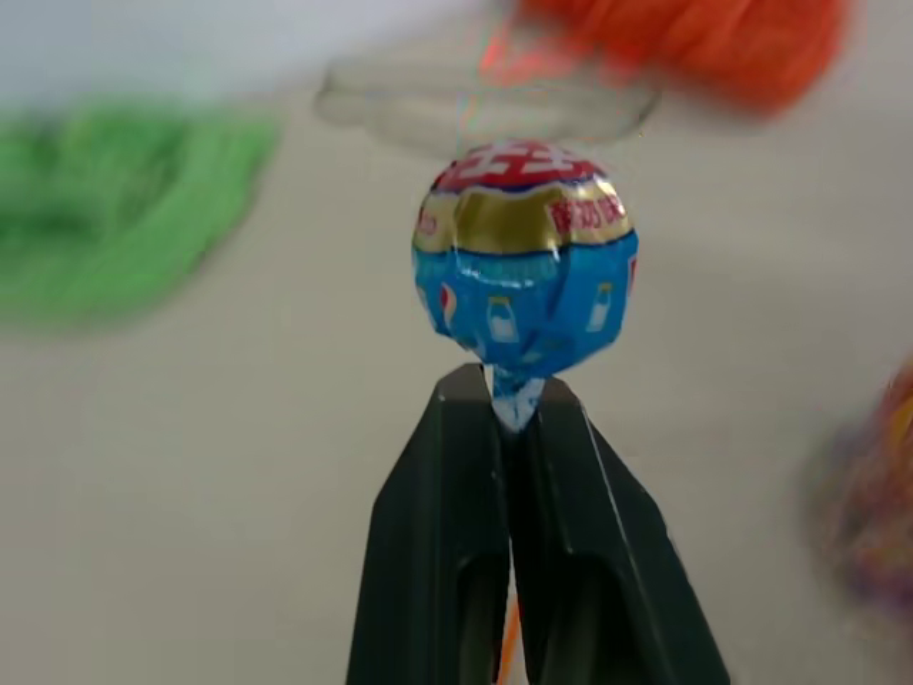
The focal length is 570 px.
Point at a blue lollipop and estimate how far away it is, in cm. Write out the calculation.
Pixel: (525, 271)
Edges: (424, 306), (623, 207)
Span in pixels = √((623 − 424)² + (306 − 207)²) = 222 px
Real span ≈ 2.8 cm
Distance from the camera = focal length × real span / span in pixels = 570 × 2.8 / 222 = 7.2 cm
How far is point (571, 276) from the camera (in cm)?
6.6
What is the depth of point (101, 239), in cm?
40.4
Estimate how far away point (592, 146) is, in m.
0.427
